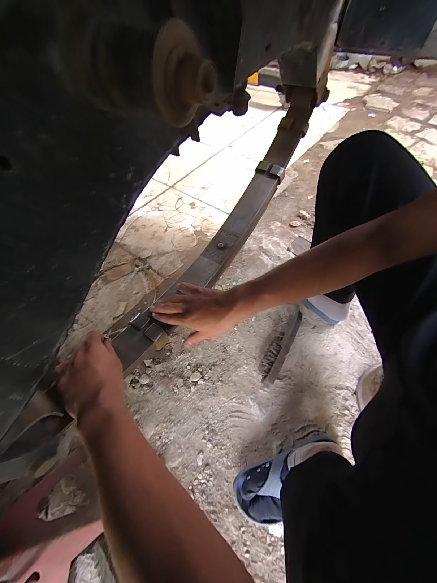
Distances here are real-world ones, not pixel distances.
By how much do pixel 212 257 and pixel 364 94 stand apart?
180.5 centimetres

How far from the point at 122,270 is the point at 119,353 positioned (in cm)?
51.3

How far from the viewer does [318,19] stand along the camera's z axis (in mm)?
357

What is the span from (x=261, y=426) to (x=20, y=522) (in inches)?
18.18

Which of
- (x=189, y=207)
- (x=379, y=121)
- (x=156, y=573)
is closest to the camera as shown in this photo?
(x=156, y=573)

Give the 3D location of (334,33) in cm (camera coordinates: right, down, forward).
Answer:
(23.0, -51.2, 42.6)

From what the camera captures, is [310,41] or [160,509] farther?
[310,41]

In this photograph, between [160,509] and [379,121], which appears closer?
[160,509]

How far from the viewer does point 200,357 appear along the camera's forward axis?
0.62 m

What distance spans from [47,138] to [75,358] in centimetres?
26.8

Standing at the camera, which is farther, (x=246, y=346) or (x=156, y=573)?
(x=246, y=346)

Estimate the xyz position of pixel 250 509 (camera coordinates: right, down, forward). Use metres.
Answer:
(0.065, 0.443, 0.438)

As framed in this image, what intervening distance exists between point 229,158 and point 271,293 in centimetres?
109.4

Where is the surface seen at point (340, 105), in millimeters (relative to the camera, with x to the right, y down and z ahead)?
(798, -1219, 1410)

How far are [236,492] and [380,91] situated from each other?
7.269ft

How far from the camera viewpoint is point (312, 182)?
1.01 meters

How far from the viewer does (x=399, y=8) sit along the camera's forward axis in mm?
401

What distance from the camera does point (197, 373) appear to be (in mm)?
597

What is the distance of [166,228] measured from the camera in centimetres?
91.8

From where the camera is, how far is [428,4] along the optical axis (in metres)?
0.39

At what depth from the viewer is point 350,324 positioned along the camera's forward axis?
662mm

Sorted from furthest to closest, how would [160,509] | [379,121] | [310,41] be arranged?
[379,121], [310,41], [160,509]

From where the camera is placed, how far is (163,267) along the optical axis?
0.81 meters
